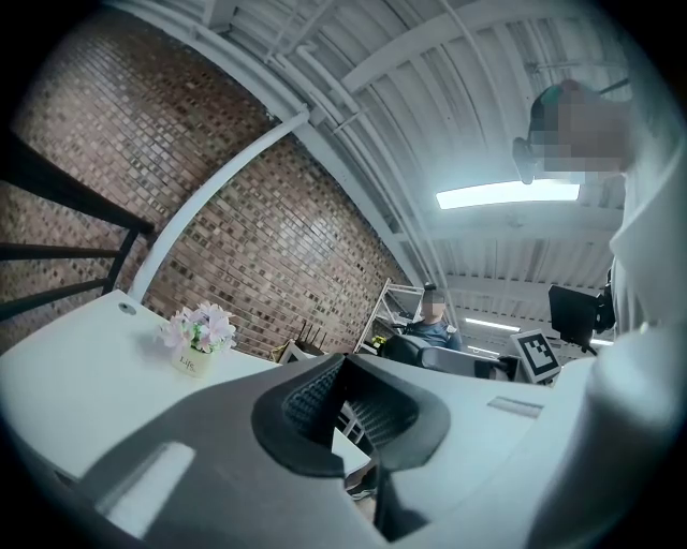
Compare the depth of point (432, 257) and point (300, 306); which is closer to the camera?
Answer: Point (300, 306)
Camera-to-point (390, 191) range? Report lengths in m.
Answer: 1.66 m
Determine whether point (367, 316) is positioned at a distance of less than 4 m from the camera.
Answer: Yes
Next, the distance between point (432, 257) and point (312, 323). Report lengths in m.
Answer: 2.24 m
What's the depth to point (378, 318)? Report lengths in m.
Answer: 2.16 m
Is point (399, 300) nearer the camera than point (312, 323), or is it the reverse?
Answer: Point (312, 323)
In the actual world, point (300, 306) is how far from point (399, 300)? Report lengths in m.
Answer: 1.64 m
